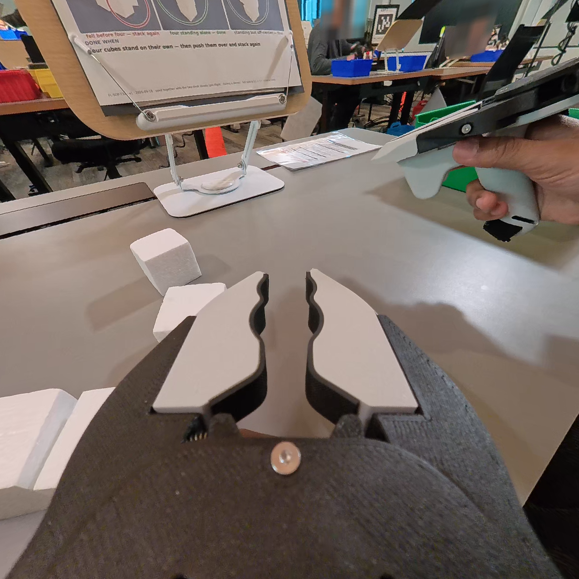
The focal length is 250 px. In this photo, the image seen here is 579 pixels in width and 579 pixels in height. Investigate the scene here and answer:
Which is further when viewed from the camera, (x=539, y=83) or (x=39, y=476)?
(x=539, y=83)

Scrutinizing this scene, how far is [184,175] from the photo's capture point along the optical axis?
55.4 cm

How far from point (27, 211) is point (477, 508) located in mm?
673

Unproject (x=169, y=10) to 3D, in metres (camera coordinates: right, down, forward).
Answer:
(-0.144, -0.335, 0.295)

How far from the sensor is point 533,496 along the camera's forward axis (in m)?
0.184

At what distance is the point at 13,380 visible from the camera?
207 millimetres

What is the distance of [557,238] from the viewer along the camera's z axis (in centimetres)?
32.8

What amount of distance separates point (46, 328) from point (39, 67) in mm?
2008

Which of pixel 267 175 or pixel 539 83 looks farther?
pixel 267 175

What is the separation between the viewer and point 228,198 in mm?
447

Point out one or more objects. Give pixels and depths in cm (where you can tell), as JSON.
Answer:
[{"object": "instruction board", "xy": [174, 59], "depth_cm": 30.7}, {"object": "green bin", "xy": [458, 177]}, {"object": "grey table", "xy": [362, 250], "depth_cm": 32.5}]

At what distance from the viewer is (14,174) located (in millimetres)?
2763

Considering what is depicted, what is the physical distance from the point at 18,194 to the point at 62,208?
2967 millimetres

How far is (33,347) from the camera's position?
230 mm

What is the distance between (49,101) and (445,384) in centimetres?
179.9

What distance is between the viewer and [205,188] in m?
0.469

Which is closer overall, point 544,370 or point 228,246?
point 544,370

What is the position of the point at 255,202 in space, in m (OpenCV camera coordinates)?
(-0.060, -0.156, 0.440)
